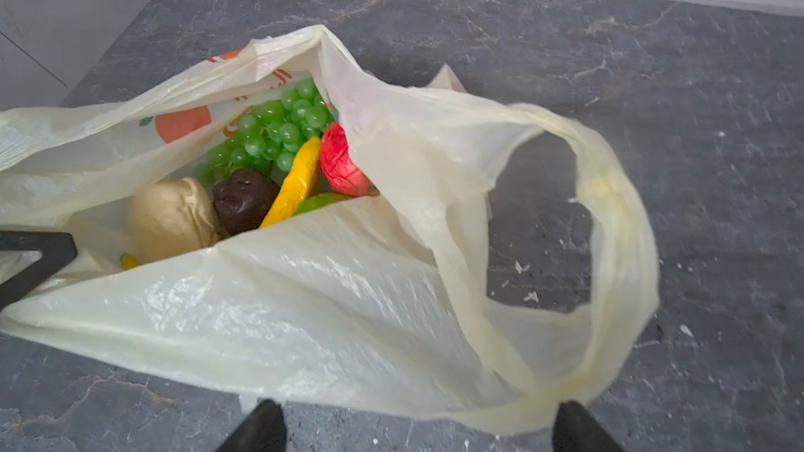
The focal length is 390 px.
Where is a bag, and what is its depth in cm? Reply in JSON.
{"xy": [236, 332], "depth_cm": 19.8}
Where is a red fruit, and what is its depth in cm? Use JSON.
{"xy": [345, 176], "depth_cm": 27.9}
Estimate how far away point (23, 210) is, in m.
0.22
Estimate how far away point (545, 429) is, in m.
0.28
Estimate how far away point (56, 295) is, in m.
0.21
